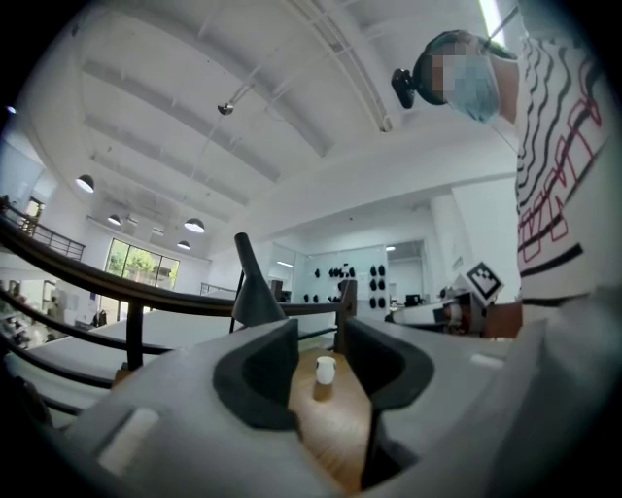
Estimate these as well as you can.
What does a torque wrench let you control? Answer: How tightly a bolt is turned
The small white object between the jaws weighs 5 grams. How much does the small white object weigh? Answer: 5 grams
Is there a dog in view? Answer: No, there is no dog in view.
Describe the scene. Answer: A wide fisheye view shows gripper jaws around a small white object on a wooden surface. A person in a face mask and a striped white top stands at the right, with a dark device on their head. Behind them is a bright, white room with a high ceiling, hanging lamps and dark railings.
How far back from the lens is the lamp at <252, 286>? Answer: About 0.37 m
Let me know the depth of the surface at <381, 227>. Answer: About 3.93 m
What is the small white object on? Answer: It is on a brown wooden surface.
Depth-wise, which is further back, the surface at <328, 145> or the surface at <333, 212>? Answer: The surface at <328, 145>
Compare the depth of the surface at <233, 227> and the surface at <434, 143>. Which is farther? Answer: The surface at <233, 227>
